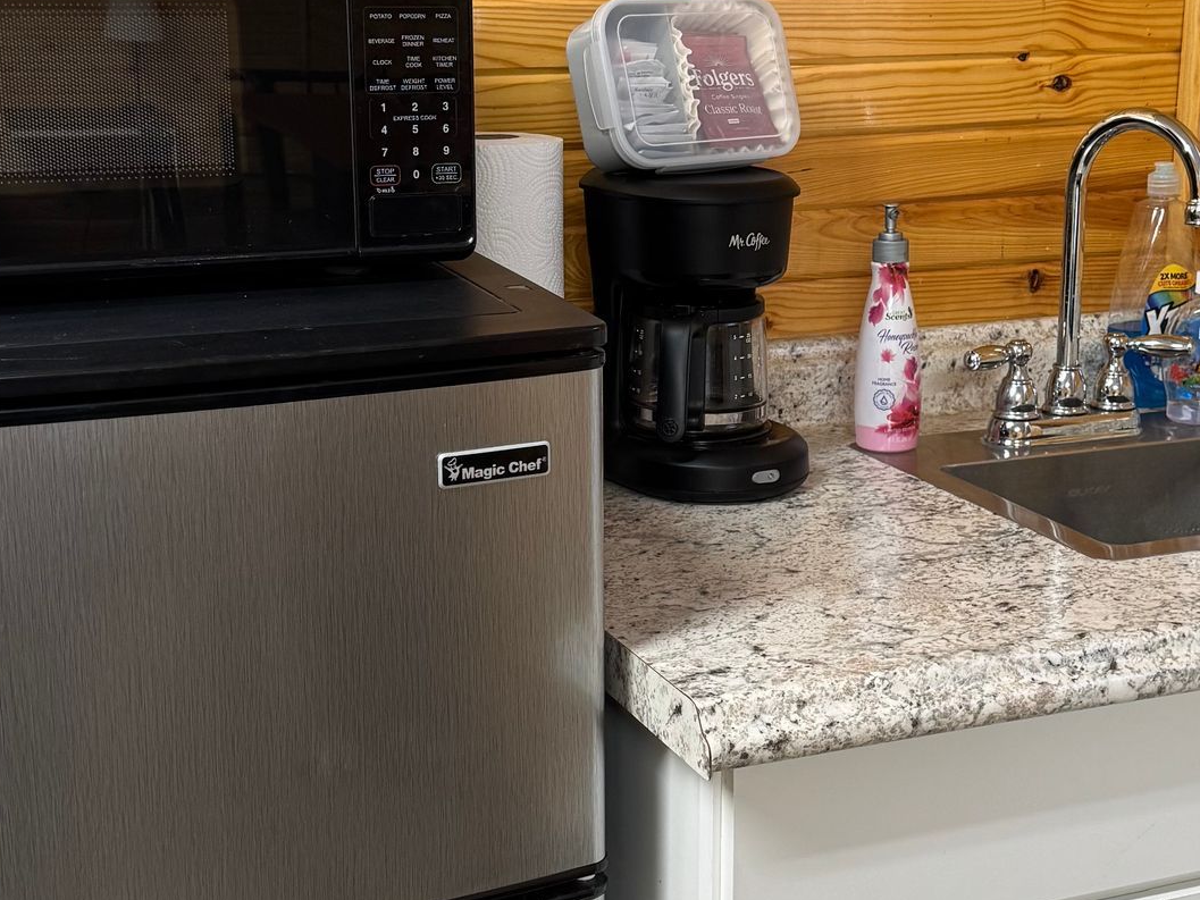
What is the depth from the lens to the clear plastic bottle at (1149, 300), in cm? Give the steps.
Edge pixels: (1174, 162), (1116, 408)
Physical size across the line of sight: about 26.7 cm
Size in pixels = sqrt((1174 - 1116)^2 + (408 - 162)^2) = 253 px
Focal length: about 1970 px
Depth = focal length * physical size / size in pixels = 1970 * 26.7 / 253 = 207.9 cm
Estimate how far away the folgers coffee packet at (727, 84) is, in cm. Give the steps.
Edge pixels: (715, 21), (737, 146)
Physical size across the line of sight: about 10.8 cm
Size in pixels = sqrt((737 - 715)^2 + (146 - 21)^2) = 127 px
Depth = focal length * physical size / size in pixels = 1970 * 10.8 / 127 = 167.5 cm
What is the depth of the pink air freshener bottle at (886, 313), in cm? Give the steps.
Edge pixels: (889, 203), (887, 452)
Physical size across the line of sight: about 23.3 cm
Size in pixels = sqrt((889 - 887)^2 + (452 - 203)^2) = 249 px
Depth = focal length * physical size / size in pixels = 1970 * 23.3 / 249 = 184.3 cm
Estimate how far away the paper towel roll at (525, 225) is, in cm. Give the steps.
Edge pixels: (553, 135), (555, 296)
Physical size across the line of sight: about 12.9 cm
Size in pixels = sqrt((555 - 553)^2 + (296 - 135)^2) = 161 px
Depth = focal length * physical size / size in pixels = 1970 * 12.9 / 161 = 157.8 cm
